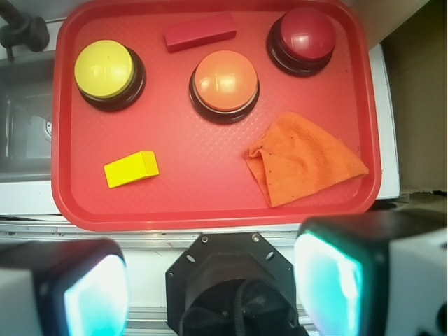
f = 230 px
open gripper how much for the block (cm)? 3.1
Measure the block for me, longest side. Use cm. 6.4
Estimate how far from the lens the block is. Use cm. 26.9
